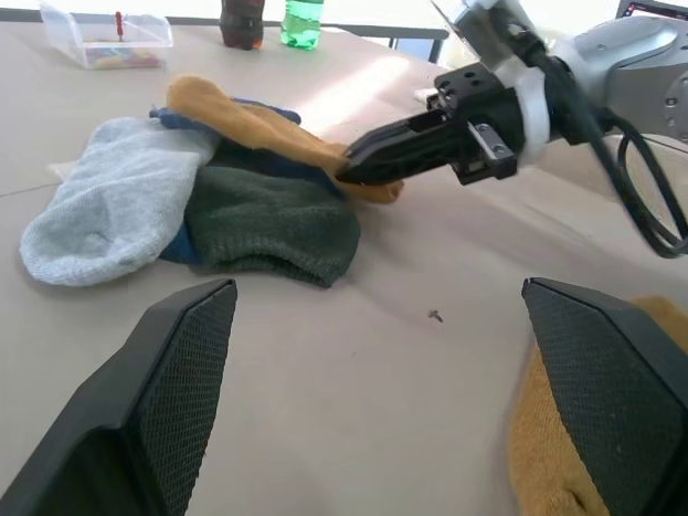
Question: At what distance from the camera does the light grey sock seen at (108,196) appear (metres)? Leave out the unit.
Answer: 0.215

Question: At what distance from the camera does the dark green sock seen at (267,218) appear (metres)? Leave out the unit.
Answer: 0.232

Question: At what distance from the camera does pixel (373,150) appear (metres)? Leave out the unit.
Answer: 0.256

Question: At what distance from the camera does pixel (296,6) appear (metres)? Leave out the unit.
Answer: 0.656

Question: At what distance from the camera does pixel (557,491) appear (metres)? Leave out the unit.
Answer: 0.144

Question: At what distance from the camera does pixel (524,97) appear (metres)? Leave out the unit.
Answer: 0.231

